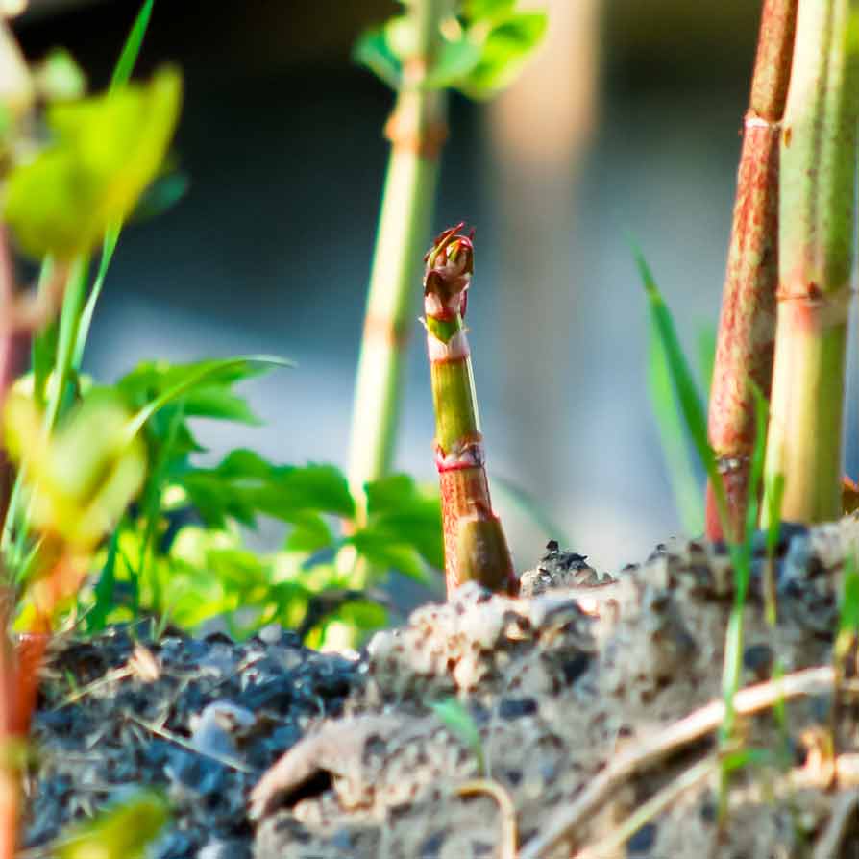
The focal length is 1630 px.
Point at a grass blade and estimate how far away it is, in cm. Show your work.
Location: (681, 381)
Edges: (633, 245), (725, 520)
Apparent size = sqrt((725 - 633)^2 + (520 - 245)^2) = 290 px
Real size ≈ 10.1 cm
Distance = focal length * real size / apparent size = 1630 * 10.1 / 290 = 56.8 cm
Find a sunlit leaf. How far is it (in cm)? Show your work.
Location: (91, 166)
Edges: (20, 245), (178, 72)
Apparent size = sqrt((178 - 20)^2 + (245 - 72)^2) = 234 px
Real size ≈ 6.1 cm
Distance = focal length * real size / apparent size = 1630 * 6.1 / 234 = 42.5 cm
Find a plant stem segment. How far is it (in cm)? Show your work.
Location: (461, 423)
Edges: (441, 235), (481, 584)
Apparent size = sqrt((481 - 441)^2 + (584 - 235)^2) = 351 px
Real size ≈ 14.3 cm
Distance = focal length * real size / apparent size = 1630 * 14.3 / 351 = 66.4 cm
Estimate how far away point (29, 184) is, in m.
0.427
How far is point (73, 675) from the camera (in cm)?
69.7
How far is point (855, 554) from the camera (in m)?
0.569
